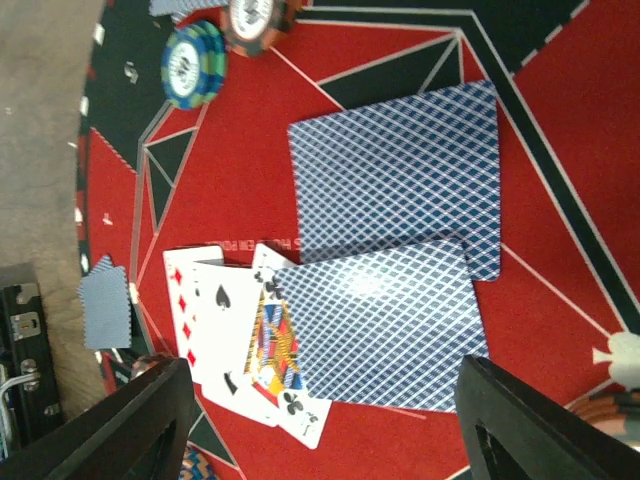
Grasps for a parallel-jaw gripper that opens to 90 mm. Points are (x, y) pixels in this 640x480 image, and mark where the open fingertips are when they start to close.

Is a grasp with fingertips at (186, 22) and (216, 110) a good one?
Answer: Yes

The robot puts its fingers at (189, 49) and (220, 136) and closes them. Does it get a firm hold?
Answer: No

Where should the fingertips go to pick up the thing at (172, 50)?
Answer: [[174, 29], [222, 112]]

